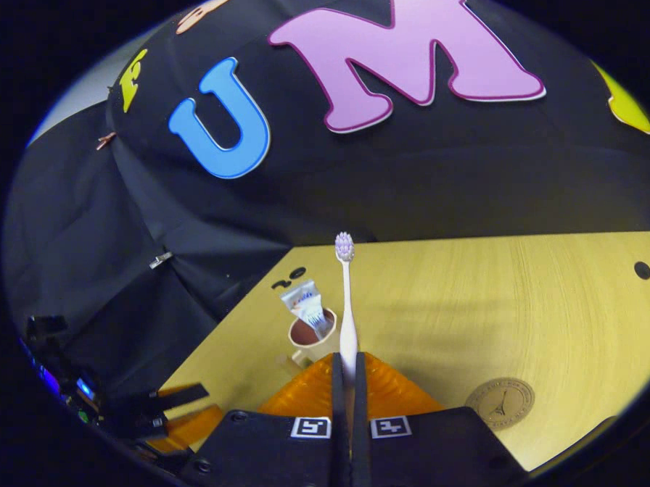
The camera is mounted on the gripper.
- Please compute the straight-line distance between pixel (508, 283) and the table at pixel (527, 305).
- ~6.5 cm
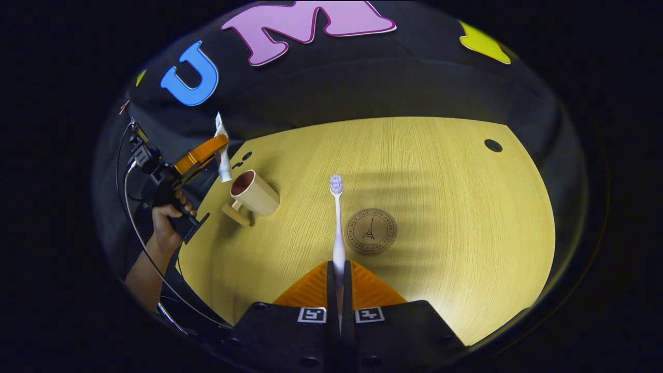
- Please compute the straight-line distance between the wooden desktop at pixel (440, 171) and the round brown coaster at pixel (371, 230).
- ~20.6 cm
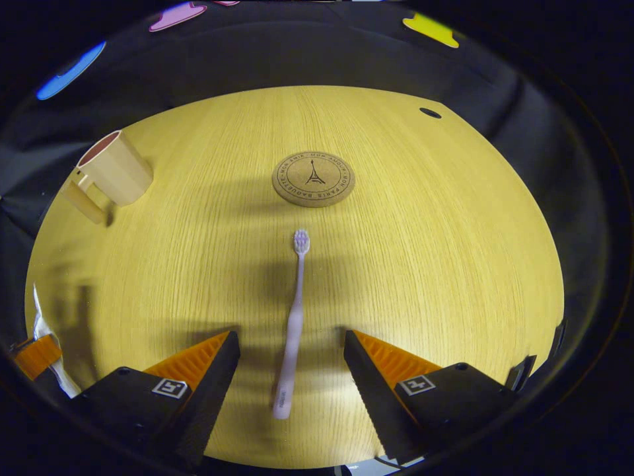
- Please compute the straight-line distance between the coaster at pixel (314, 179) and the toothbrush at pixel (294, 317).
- ~15.8 cm
